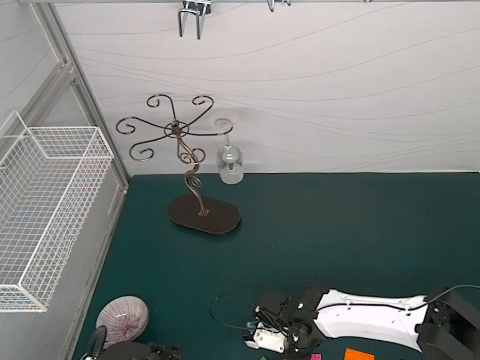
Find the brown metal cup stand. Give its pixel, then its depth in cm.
(211, 214), 112.2 cm
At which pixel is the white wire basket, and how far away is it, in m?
(8, 236), 0.697 m
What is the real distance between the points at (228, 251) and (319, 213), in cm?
29.0
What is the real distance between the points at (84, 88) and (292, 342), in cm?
82.1
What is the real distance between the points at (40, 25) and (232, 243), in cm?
67.2
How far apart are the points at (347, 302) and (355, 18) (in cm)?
64.2
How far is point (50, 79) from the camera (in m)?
0.885
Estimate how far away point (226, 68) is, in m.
0.986
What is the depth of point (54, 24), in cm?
87.4
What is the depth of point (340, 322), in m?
0.593
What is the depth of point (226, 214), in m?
1.121
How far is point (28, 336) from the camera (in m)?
0.816
